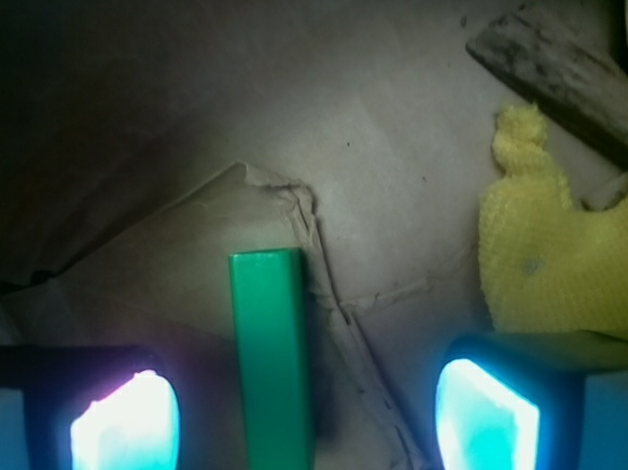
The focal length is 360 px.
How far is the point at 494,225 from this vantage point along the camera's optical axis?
0.289ft

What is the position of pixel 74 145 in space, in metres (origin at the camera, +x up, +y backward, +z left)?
(0.024, -0.089, 0.064)

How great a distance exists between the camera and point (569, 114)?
95 mm

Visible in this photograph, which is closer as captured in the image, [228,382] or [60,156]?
[60,156]

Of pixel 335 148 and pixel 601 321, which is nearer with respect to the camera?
pixel 601 321

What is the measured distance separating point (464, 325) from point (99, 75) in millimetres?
118

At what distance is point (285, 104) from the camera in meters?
0.109

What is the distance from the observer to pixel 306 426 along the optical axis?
87 millimetres

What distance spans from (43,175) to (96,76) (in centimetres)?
3.1

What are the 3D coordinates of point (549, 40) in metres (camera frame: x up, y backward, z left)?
(0.051, -0.091, -0.062)

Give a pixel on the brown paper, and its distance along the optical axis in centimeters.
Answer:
(368,143), 10.7 centimeters

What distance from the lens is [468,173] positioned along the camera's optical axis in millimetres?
105

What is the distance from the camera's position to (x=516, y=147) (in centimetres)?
9.9

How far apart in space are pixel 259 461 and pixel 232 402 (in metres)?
0.029

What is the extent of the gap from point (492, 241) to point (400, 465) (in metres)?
0.071

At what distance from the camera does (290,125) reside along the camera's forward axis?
0.357ft

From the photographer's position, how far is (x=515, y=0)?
101mm
